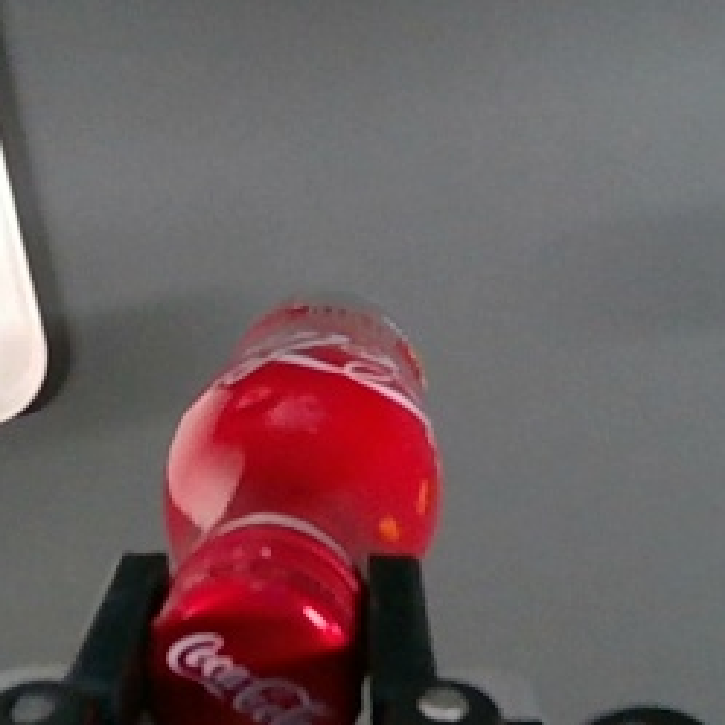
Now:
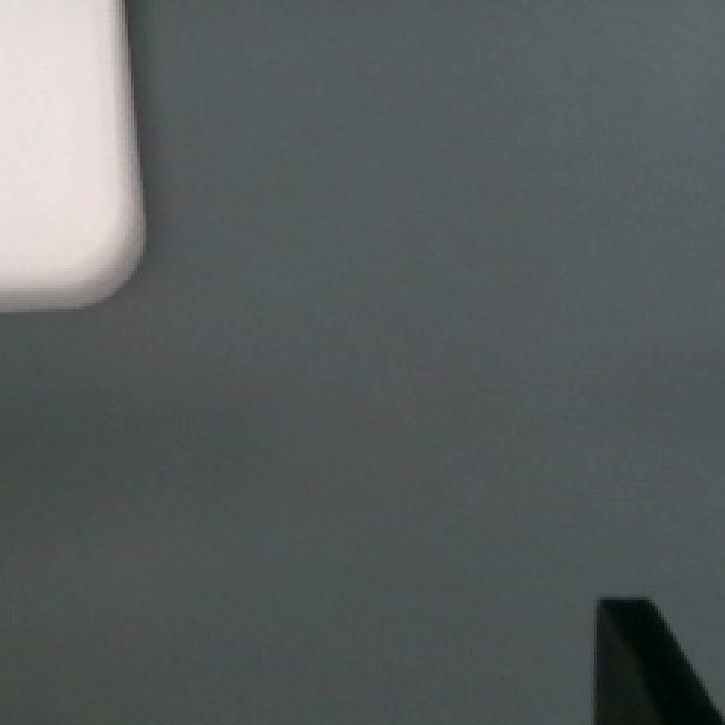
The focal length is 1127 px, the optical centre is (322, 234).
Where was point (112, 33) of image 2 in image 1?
[8, 192]
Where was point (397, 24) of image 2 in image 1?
[265, 150]
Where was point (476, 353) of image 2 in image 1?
hidden
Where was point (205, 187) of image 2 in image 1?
[113, 318]
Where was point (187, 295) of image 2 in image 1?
[112, 415]
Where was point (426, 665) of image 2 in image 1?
out of view
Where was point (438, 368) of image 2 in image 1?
hidden
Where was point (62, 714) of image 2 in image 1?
out of view
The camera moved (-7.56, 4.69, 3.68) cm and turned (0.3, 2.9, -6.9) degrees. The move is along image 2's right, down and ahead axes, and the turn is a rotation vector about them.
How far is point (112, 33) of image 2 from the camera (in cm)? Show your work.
In image 1: (8, 192)
Lens distortion: small
With the camera's turn undone = (8, 192) rotated by (-0.3, -2.9, 6.9) degrees = (-47, 156)
Disparity in x = -47 - 112 = -159 px
Pixels from centre = -47 - 322 = -369 px
Depth = (focal length * move right - pixels from centre * move ahead) / disparity = (1127 * (-7.56) - (-369) * 3.68) / (-159) = (-8520.12 - (-1357.92)) / (-159) = -7162.2 / (-159) = 45.0 cm
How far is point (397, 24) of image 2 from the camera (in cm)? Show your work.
In image 1: (265, 150)
Lens distortion: small
With the camera's turn undone = (265, 150) rotated by (-0.3, -2.9, 6.9) degrees = (218, 146)
Disparity in x = 218 - 397 = -179 px
Pixels from centre = 218 - 322 = -104 px
Depth = (focal length * move right - pixels from centre * move ahead) / disparity = (1127 * (-7.56) - (-104) * 3.68) / (-179) = (-8520.12 - (-382.72)) / (-179) = -8137.4 / (-179) = 45.5 cm
